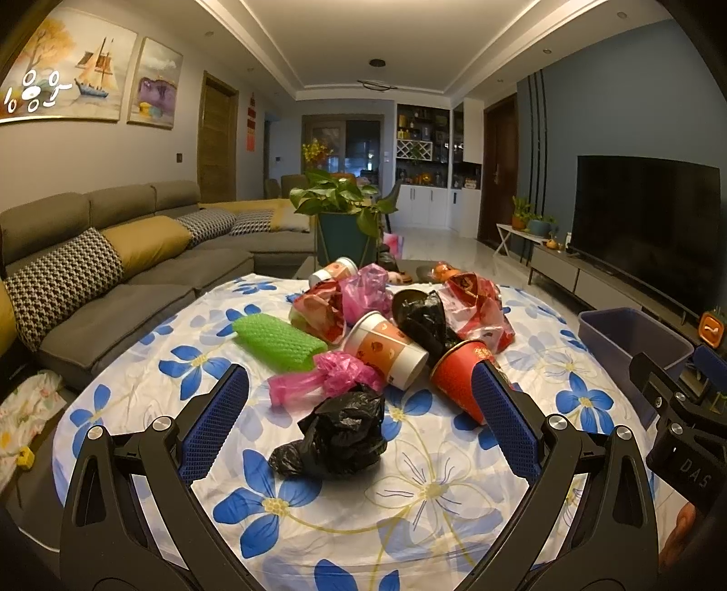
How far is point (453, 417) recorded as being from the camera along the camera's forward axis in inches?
10.50

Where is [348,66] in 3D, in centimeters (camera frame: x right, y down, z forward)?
(-18.2, -332.7, 313.1)

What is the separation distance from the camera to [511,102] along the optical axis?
2.800 meters

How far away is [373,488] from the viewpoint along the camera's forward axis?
0.187 m

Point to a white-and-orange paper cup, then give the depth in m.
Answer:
(386, 348), 0.296 m

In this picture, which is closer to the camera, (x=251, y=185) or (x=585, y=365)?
(x=585, y=365)

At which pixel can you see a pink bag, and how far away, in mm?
(327, 378), 274 mm

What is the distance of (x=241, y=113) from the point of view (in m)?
2.993

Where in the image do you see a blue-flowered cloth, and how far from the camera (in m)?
[436,491], 0.180 m

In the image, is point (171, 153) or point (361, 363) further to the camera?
point (171, 153)

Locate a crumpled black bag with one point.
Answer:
(339, 434)

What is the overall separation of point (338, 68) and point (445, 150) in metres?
2.459

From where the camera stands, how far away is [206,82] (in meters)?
2.050

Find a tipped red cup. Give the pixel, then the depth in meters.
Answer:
(459,375), 0.274 meters

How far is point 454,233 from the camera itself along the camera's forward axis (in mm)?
4623

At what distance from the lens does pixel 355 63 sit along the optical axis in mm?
3015

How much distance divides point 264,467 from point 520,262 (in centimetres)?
343.1

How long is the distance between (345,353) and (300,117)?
5437 mm

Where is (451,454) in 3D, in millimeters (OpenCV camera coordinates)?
(85, 154, 218)

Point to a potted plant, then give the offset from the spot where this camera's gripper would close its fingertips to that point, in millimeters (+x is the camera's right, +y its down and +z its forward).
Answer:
(346, 223), offset (-38, -207, 570)

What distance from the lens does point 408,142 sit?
15.005 feet

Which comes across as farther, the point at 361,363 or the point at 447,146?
the point at 447,146

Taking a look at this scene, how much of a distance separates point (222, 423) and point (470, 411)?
251 mm
